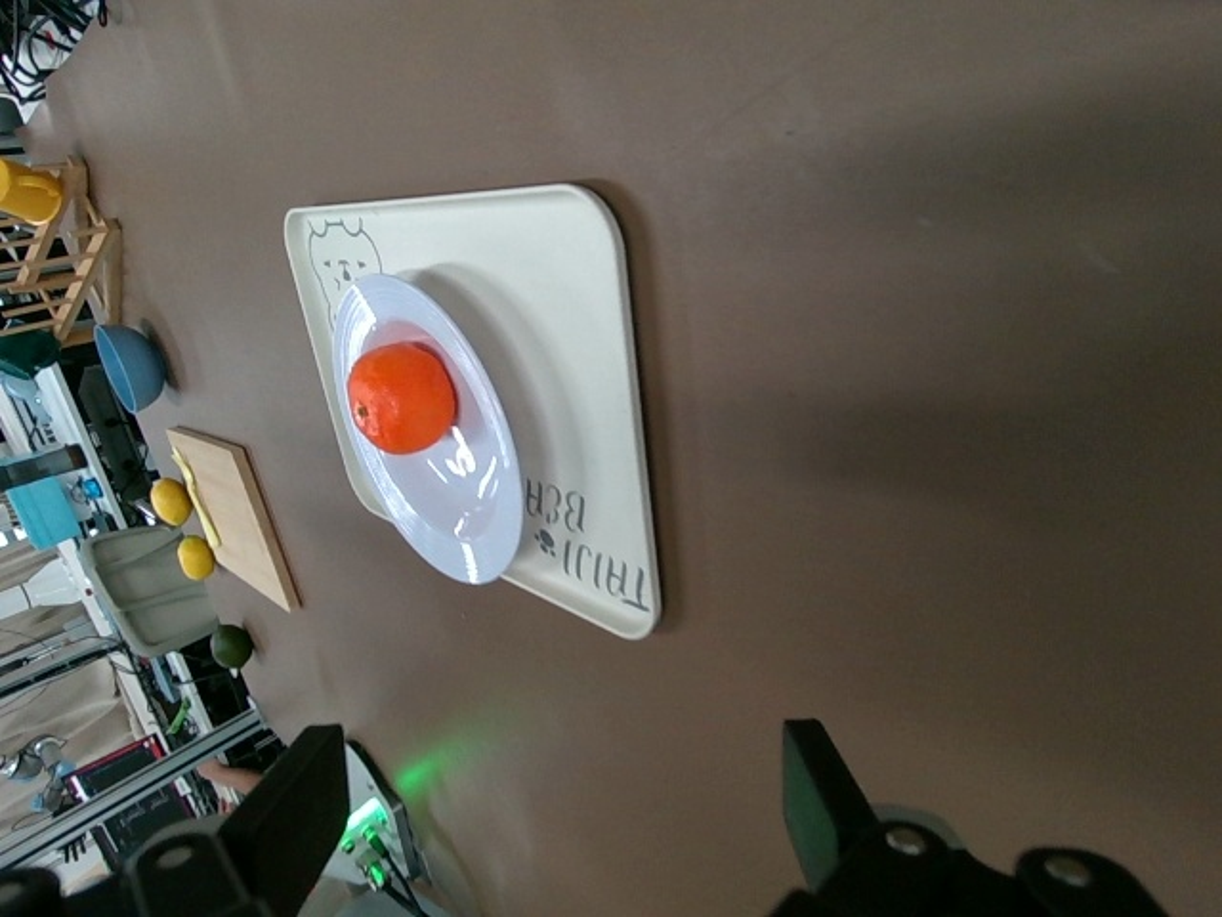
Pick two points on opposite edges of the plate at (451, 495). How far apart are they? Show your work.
Physical size ≈ 21.5 cm
Edges: (355, 283), (500, 573)
Size in the image = sqrt((500 - 355)^2 + (573 - 283)^2) = 324 px
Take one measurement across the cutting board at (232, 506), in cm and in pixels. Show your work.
Physical size ≈ 25.0 cm
Edges: (203, 433), (269, 596)
Size in the image = sqrt((269 - 203)^2 + (596 - 433)^2) = 176 px
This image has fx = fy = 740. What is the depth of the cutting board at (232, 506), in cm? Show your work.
Distance from the camera = focal length * physical size / size in the image = 740 * 25.0 / 176 = 105.1 cm
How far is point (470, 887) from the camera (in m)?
0.918
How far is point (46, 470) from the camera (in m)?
2.228
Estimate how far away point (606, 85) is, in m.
0.336
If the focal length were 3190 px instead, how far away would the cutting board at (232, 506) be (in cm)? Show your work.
Distance from the camera = focal length * physical size / size in the image = 3190 * 25.0 / 176 = 453.1 cm
